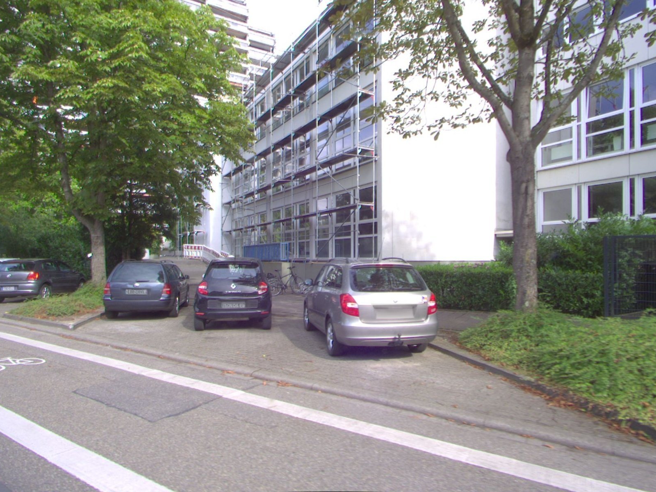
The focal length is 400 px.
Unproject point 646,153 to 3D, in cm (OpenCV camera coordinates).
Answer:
(1092, -306, 1373)

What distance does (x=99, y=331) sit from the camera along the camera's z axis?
8.48 metres

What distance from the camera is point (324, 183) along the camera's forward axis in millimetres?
18888

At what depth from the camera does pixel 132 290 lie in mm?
9691

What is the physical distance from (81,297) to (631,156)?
730 inches

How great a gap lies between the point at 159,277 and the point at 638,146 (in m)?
16.1

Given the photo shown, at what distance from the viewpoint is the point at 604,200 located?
19.7 m

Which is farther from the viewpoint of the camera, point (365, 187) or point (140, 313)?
point (365, 187)

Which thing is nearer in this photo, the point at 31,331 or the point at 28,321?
the point at 31,331

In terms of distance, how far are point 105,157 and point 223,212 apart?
17168 mm

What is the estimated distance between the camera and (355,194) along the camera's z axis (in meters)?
16.8

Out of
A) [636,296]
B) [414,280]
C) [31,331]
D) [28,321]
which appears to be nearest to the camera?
[414,280]

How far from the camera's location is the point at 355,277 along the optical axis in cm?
591

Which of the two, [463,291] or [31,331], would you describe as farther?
[463,291]

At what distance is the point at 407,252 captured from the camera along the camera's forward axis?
613 inches

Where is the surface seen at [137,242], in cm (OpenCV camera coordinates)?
(-957, -15, 2027)

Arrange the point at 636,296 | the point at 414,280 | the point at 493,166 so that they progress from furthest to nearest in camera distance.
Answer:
the point at 493,166
the point at 636,296
the point at 414,280

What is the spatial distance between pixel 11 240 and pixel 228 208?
1441 cm

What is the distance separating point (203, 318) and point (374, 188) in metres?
8.73

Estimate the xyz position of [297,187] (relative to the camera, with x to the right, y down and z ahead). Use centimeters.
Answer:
(-160, -296, 2119)

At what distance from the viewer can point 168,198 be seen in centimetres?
1873

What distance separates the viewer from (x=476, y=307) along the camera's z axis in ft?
35.9

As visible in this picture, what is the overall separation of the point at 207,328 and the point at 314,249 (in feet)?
36.2
